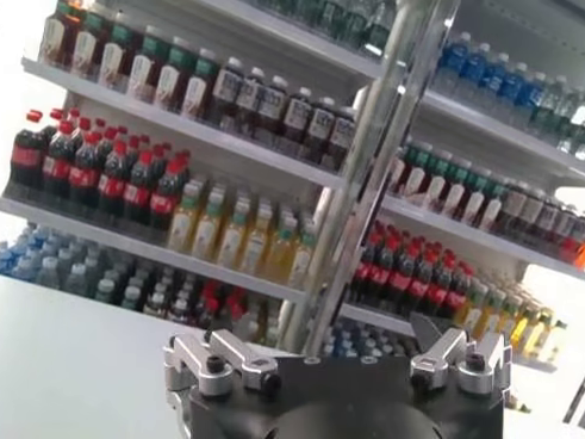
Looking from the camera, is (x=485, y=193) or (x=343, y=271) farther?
(x=485, y=193)

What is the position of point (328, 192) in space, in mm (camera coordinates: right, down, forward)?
(136, -100, 1478)

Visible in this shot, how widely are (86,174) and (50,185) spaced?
0.098 m

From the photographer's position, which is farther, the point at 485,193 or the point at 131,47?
the point at 485,193

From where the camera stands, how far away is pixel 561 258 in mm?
1328

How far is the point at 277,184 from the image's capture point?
1456 mm

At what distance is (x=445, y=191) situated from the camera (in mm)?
1236

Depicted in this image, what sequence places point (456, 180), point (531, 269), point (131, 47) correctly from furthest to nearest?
point (531, 269) → point (456, 180) → point (131, 47)

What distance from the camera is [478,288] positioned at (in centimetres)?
127.8

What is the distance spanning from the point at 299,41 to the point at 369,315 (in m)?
0.823

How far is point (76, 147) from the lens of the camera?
1.058 metres

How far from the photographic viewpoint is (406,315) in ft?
4.102

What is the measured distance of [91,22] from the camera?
3.361 feet

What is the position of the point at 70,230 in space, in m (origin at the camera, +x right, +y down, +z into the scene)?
(-0.584, 0.030, 1.056)

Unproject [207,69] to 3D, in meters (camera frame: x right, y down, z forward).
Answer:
(-0.228, -0.404, 1.079)

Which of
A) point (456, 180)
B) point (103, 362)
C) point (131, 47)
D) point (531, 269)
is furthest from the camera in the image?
point (531, 269)

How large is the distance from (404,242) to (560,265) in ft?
1.755

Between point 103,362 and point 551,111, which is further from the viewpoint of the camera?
point 551,111

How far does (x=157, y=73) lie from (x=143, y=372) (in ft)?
2.763

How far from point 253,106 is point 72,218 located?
0.569 metres

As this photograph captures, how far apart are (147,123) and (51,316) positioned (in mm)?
978

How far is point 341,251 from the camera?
1062 mm

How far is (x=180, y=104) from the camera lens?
1097 mm
